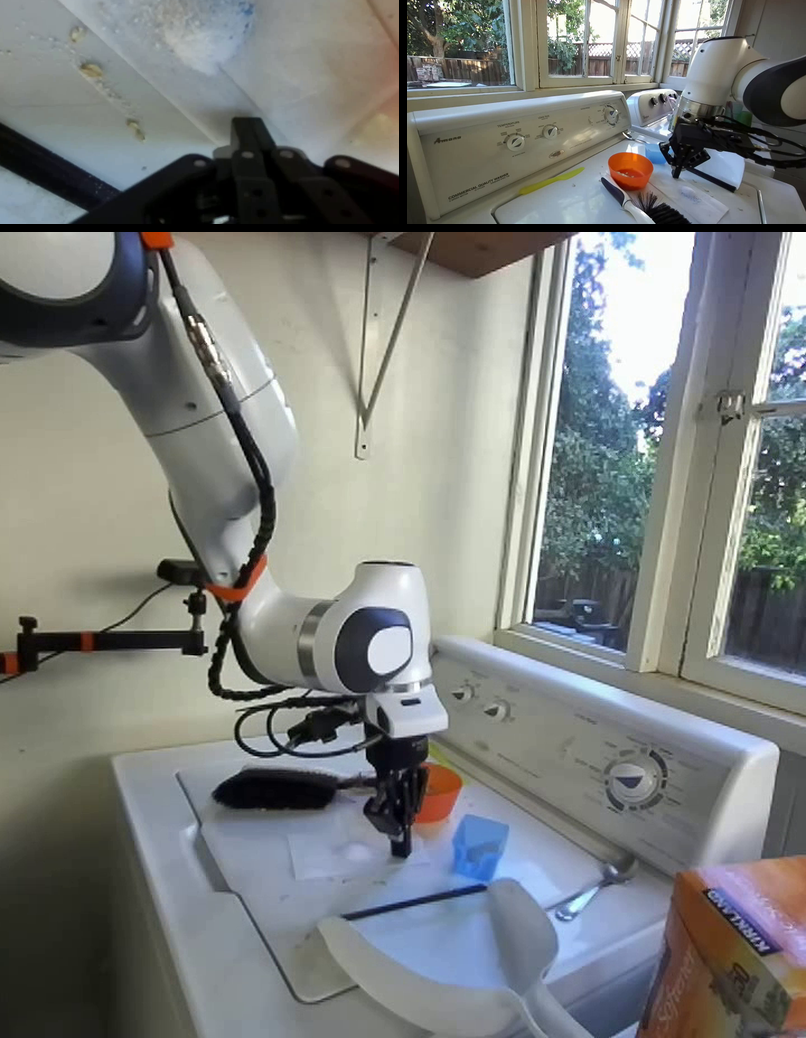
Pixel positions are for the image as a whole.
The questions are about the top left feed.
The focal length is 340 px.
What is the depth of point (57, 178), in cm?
18.0
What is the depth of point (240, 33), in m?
0.15
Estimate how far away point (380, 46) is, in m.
0.16
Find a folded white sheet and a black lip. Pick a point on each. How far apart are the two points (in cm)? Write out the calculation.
Folded white sheet: pixel (302, 70), depth ≈ 16.5 cm
Black lip: pixel (15, 151), depth ≈ 17.1 cm
Difference in the image plane ≈ 14.8 cm
Depth difference = 17.1 - 16.5 = 0.6 cm
Distance = √(difference in the image plane² + depth difference²) = √(14.8² + 0.6²) = 14.8 cm
